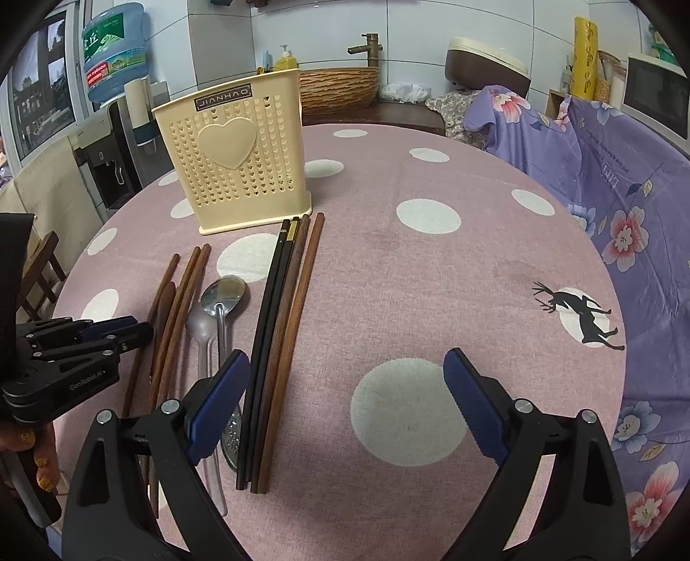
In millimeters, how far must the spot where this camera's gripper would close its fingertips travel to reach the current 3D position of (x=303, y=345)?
52

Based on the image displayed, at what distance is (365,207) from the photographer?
284 millimetres

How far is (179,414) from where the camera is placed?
0.063 meters

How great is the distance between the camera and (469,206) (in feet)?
0.926

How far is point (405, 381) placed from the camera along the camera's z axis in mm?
150

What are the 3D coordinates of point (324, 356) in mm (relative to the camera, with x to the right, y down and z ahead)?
(-13, 50, 165)

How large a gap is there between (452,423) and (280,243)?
0.656ft

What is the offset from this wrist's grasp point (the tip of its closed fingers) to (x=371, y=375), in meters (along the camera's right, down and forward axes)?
(0.015, 0.023, 0.024)

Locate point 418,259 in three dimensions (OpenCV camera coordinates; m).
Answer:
(0.063, -0.016, 0.223)

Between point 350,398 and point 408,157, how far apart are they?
1.230 ft

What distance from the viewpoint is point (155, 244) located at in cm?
26.7

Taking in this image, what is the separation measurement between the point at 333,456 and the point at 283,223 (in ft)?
0.701

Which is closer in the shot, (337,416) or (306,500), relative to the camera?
(306,500)

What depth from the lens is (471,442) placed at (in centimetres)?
11.7

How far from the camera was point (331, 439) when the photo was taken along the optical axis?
0.416 feet

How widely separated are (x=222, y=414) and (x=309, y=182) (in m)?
0.313

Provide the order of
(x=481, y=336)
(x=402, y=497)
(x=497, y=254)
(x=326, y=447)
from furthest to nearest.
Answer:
(x=497, y=254) → (x=481, y=336) → (x=326, y=447) → (x=402, y=497)

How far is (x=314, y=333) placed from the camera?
0.177m

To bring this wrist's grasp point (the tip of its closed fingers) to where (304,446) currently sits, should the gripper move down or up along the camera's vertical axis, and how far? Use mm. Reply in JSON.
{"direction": "down", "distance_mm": 56}

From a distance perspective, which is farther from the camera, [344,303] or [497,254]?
[497,254]

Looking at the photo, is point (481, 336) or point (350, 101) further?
point (350, 101)

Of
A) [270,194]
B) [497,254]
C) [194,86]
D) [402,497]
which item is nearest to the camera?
[402,497]

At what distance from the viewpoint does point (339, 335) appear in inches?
6.89

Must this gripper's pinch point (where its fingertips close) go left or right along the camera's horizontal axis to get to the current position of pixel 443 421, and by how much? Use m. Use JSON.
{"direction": "right", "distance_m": 0.055}

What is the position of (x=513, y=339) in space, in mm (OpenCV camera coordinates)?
(121, 44, 161)

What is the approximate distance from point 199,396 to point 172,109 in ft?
0.767

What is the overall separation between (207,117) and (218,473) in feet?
0.872
